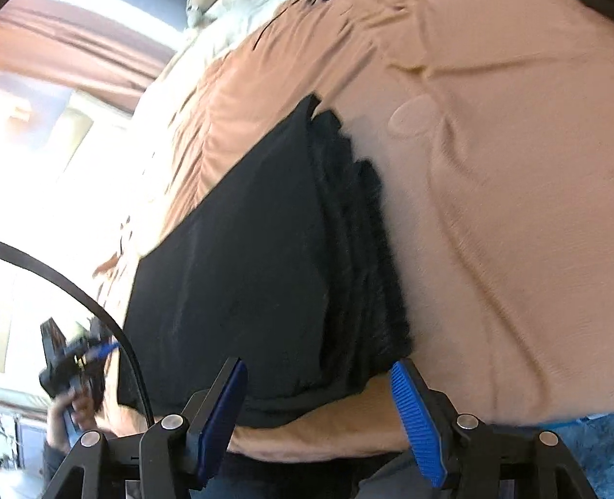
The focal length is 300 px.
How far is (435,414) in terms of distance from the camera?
72mm

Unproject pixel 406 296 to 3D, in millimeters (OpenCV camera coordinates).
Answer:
(68, 32, 201)

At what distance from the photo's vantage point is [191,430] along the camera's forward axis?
0.07m

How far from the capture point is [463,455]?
5.5cm

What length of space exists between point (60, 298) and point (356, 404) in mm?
1106

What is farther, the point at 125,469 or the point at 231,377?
the point at 231,377

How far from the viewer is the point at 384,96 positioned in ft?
0.98

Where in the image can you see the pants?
(245, 260)

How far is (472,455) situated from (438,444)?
0.01 meters

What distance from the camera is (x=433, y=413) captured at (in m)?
0.07

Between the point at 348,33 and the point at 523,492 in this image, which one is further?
the point at 348,33

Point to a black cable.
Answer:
(79, 299)

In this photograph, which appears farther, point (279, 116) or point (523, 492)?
point (279, 116)

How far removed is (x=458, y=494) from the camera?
4.2cm

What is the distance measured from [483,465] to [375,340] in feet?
0.46

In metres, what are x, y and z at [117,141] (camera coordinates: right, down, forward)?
(-0.921, -0.562, 1.219)

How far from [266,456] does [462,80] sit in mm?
405

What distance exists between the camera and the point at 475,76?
0.741ft

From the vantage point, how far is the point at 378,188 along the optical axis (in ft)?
0.84
